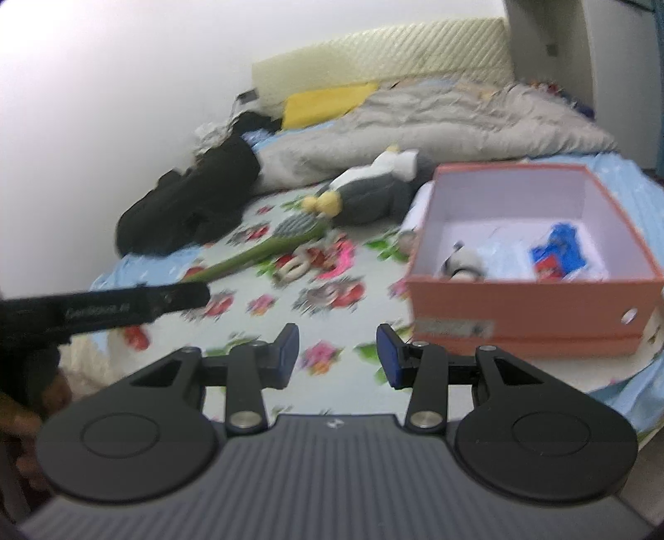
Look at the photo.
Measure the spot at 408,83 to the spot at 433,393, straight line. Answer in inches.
About 83 in
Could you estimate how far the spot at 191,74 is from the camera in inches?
About 70 in
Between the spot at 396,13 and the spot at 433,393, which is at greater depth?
The spot at 396,13
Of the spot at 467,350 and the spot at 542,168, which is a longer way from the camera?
The spot at 542,168
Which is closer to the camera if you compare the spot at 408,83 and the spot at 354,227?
The spot at 354,227
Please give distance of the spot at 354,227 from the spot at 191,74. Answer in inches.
About 80 in
